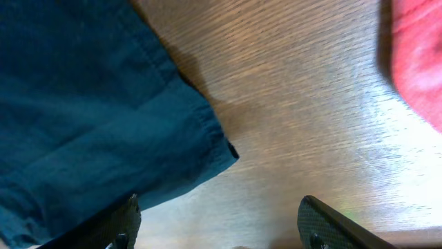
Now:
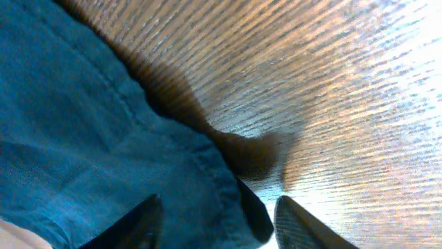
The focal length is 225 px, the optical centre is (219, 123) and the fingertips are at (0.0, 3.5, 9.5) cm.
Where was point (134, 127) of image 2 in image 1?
[163, 90]
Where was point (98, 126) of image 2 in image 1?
[132, 90]
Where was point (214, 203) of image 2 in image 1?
[205, 143]
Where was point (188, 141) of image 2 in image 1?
[195, 102]
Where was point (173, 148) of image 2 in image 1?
[182, 107]
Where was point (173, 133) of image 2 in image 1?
[187, 96]
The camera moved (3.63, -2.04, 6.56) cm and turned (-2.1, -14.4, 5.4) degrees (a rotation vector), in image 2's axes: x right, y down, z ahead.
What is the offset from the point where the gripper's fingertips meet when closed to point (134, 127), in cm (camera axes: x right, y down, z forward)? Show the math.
Same point in image 1: (163, 90)
Lens distortion: small
Without the rotation = (163, 90) rotated by (2.1, 14.4, -5.4) degrees = (217, 85)
Shift in x = 217 - 134 = 83 px
Pixels from centre = 217 - 219 = -2 px
Depth = (focal length * move right - pixels from centre * move ahead) / shift = (225 * 3.63 - (-2) * 6.56) / 83 = (816.75 - (-13.12)) / 83 = 829.87 / 83 = 10.0 cm
Right of the camera = (x - centre x) * depth / focal length = (134 - 219) * 10.0 / 225 = -3.8 cm
Down from the camera = (y - centre y) * depth / focal length = (127 - 123) * 10.0 / 225 = 0.2 cm
Offset = (right, down, depth) - fingertips = (-3.8, 0.2, 10.0) - (0.0, 3.5, 9.5) = (-3.8, -3.3, 0.5) cm
Is that point where the fingertips would close? no
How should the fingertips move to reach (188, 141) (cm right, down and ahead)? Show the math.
Same point in image 1: (195, 102)
Lens distortion: small
Without the rotation = (195, 102) rotated by (2.1, 14.4, -5.4) degrees = (250, 93)
Shift in x = 250 - 188 = 62 px
Pixels from centre = 250 - 219 = 31 px
Depth = (focal length * move right - pixels from centre * move ahead) / shift = (225 * 3.63 - 31 * 6.56) / 62 = (816.75 - 203.36) / 62 = 613.39 / 62 = 9.9 cm
Right of the camera = (x - centre x) * depth / focal length = (188 - 219) * 9.9 / 225 = -1.4 cm
Down from the camera = (y - centre y) * depth / focal length = (141 - 123) * 9.9 / 225 = 0.8 cm
Offset = (right, down, depth) - fingertips = (-1.4, 0.8, 9.9) - (0.0, 3.5, 9.5) = (-1.4, -2.7, 0.4) cm
Is that point where the fingertips would close? no
